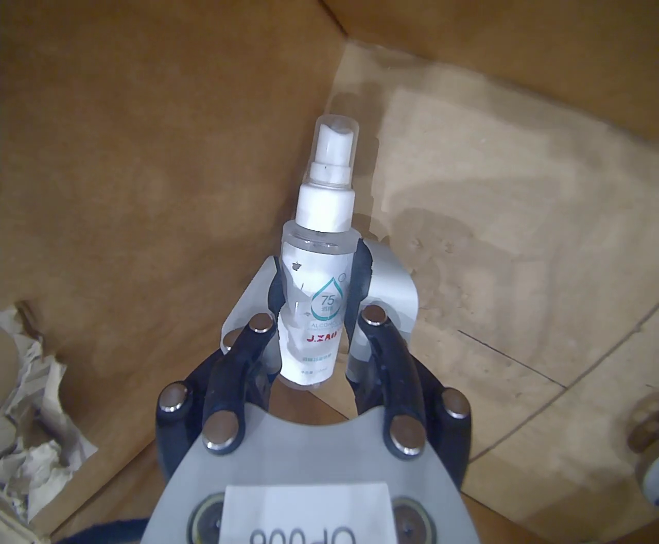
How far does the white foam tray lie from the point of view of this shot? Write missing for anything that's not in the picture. missing
